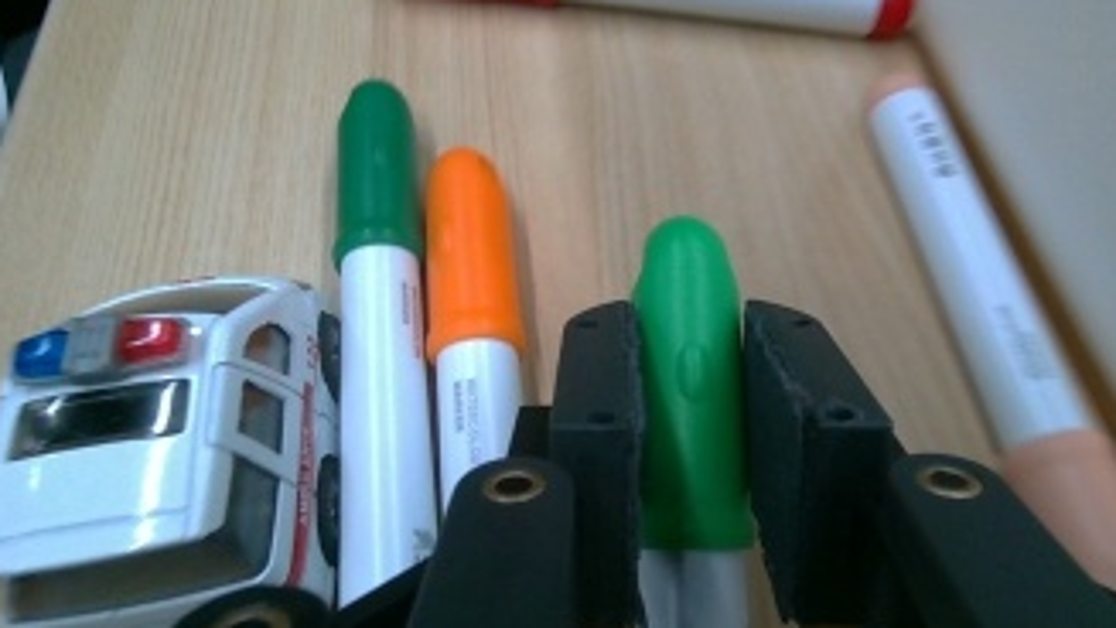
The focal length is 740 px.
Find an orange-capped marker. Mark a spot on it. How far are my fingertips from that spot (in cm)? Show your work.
Where the fingertips would meet: pixel (685, 354), depth ≈ 11.2 cm
Orange-capped marker: pixel (476, 319), depth ≈ 12.8 cm
Forward = object depth - fingertip depth = 12.8 - 11.2 = 1.6 cm
Right of the fingertips ≈ -3.5 cm
Down from the fingertips ≈ -0.5 cm
Distance = √(forward² + right² + down²) = √(1.6² + (-3.5)² + (-0.5)²) = 3.9 cm
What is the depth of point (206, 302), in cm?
11.4
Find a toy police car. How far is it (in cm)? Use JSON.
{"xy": [151, 503], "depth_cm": 8.8}
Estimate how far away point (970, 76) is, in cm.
16.1
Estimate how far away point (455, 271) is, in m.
0.133
